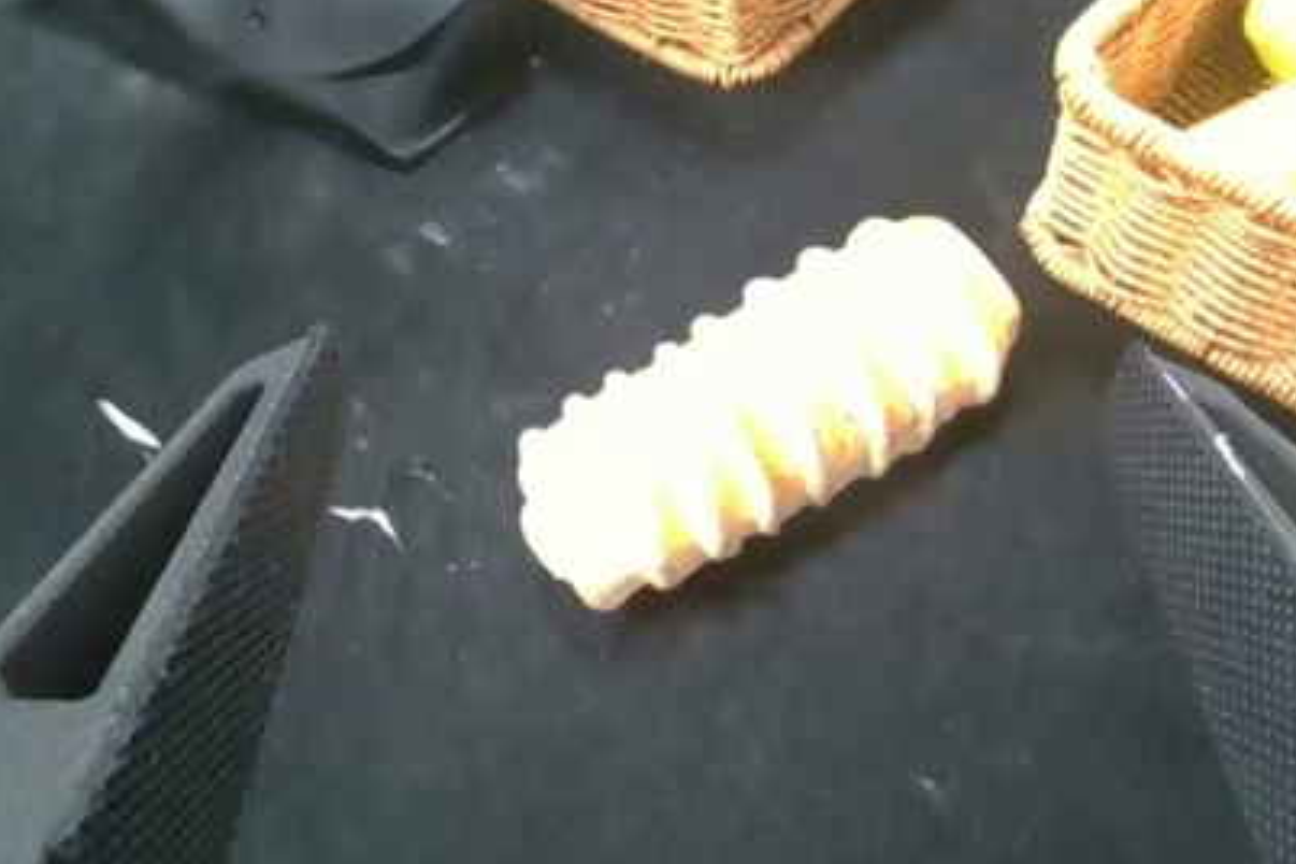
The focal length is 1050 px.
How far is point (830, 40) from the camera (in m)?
0.377
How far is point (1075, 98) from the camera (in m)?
0.265
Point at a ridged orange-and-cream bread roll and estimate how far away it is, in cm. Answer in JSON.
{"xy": [814, 385], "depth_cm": 27.3}
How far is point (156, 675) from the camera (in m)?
0.081
